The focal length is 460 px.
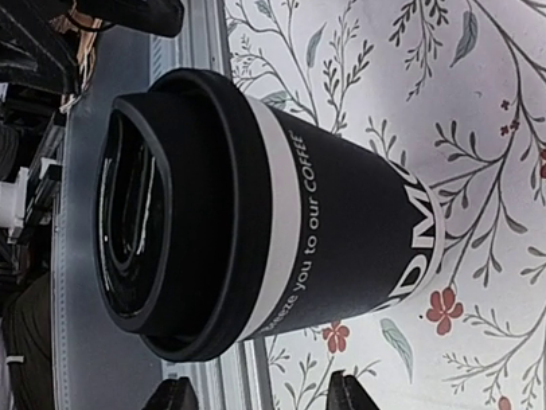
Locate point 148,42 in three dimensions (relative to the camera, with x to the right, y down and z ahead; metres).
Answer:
(-0.141, -0.184, 0.485)

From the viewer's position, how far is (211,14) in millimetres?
373

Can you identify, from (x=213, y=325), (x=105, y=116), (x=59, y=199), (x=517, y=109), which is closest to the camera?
(x=213, y=325)

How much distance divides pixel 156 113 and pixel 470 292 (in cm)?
13.7

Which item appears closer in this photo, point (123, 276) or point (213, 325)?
point (213, 325)

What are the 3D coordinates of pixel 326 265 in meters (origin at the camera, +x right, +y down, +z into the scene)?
(0.015, 0.017, 0.126)

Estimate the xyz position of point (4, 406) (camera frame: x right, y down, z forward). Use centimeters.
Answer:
(-59.1, 46.9, 84.5)

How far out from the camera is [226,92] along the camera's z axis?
0.114 metres

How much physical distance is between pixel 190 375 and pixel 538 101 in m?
0.288

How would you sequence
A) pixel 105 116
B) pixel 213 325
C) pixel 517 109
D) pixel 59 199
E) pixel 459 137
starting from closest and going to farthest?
pixel 213 325 → pixel 517 109 → pixel 459 137 → pixel 105 116 → pixel 59 199

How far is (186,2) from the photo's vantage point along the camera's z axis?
424 mm

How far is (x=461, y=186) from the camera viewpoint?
18.0 centimetres

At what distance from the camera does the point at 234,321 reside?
0.109 m

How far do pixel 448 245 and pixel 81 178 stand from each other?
567mm

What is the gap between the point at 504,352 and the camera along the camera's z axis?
15.5 centimetres

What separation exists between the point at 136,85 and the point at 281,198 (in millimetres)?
433

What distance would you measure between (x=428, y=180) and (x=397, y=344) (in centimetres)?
7.4

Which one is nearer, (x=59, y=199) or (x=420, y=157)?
(x=420, y=157)

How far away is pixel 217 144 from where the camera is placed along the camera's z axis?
112 mm

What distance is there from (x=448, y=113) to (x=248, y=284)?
5.07 inches

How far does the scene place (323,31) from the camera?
0.258 metres

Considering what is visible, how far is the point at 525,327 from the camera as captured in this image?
0.493ft

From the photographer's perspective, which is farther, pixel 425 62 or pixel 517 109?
pixel 425 62
